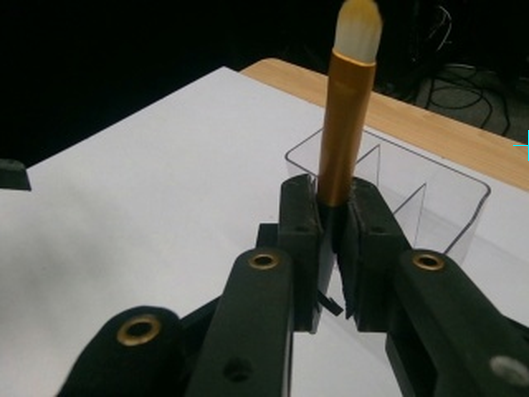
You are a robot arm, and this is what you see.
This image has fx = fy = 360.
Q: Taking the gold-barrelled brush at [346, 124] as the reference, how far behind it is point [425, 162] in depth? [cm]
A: 16 cm
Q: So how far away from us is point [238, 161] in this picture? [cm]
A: 43 cm
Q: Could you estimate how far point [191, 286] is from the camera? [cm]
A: 32 cm
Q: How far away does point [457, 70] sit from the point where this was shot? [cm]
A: 174 cm
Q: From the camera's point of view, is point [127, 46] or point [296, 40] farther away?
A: point [296, 40]
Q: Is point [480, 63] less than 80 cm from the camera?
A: no
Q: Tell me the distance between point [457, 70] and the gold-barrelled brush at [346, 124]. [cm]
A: 202 cm
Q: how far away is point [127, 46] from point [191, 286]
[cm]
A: 96 cm
